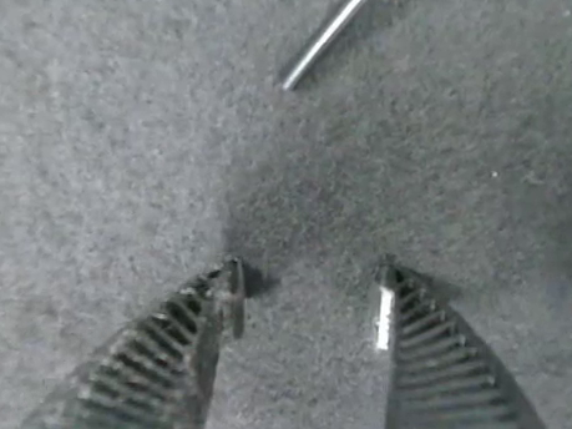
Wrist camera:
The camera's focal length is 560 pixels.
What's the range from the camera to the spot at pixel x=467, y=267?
I'd say 12.1 cm.
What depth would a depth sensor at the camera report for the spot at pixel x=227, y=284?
11.2 cm, roughly.
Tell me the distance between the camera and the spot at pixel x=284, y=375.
Close to 13.4 cm.
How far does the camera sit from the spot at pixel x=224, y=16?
10.0 cm from the camera.
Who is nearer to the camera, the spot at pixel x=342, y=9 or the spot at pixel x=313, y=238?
Should be the spot at pixel x=342, y=9.
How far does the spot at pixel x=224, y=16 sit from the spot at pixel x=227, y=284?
It comes to 5.0 cm.
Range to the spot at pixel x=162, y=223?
I'd say 11.7 cm.
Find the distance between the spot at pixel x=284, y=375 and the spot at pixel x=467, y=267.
~4.9 cm
